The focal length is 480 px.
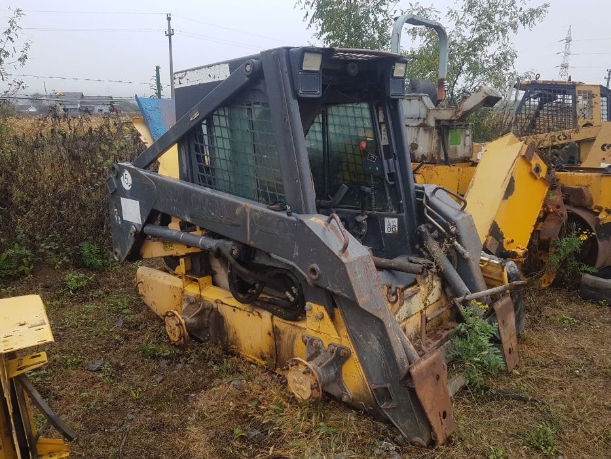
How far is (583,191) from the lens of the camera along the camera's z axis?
505cm

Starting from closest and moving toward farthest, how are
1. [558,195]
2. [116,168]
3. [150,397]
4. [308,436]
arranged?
[308,436], [150,397], [116,168], [558,195]

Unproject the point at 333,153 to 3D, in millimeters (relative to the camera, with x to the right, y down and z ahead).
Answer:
(217, -601, 3773)

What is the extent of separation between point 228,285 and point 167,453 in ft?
4.30

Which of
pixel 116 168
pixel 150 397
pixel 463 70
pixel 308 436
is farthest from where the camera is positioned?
pixel 463 70

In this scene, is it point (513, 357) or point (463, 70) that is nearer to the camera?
point (513, 357)

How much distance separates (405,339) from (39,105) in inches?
335

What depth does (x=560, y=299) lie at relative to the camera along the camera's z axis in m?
4.80

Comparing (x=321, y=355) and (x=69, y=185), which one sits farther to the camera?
(x=69, y=185)

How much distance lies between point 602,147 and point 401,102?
184 inches

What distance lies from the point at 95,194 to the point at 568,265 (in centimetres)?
537

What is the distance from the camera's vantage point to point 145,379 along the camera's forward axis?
3.32 metres

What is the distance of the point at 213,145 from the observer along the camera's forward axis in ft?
11.0

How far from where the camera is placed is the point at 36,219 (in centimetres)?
541

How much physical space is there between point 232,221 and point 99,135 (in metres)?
3.79

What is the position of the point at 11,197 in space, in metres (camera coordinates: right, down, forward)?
(-3.33, -0.36, 5.42)

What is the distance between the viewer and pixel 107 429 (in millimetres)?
2771

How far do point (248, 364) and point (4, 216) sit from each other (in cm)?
379

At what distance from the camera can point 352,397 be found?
273cm

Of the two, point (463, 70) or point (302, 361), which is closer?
point (302, 361)

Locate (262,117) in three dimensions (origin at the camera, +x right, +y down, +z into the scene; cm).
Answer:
(-27, -69, 295)

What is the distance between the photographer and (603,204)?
4.98 metres

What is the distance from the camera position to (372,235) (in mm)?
3705
